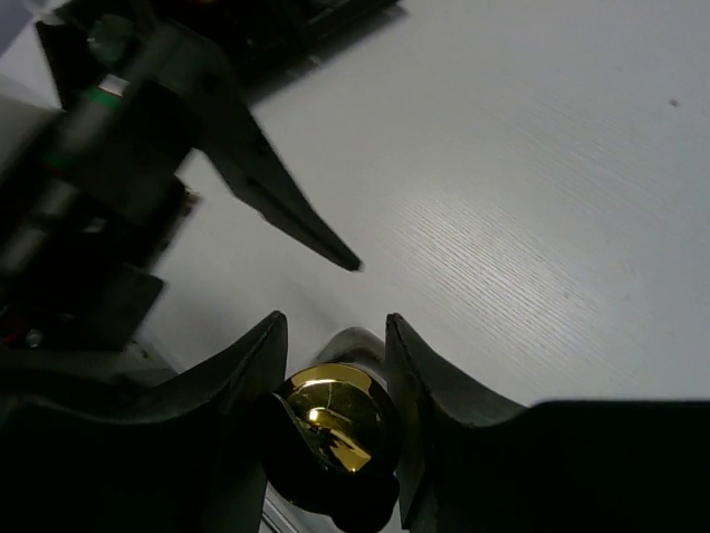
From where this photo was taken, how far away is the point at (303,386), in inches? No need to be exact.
It's roughly 4 inches from the lens.
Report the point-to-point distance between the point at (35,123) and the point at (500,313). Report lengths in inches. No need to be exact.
They're about 14 inches apart.
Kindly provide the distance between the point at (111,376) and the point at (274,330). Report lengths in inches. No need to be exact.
Roughly 3 inches in a straight line.
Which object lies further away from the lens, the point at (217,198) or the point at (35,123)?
Farther: the point at (217,198)
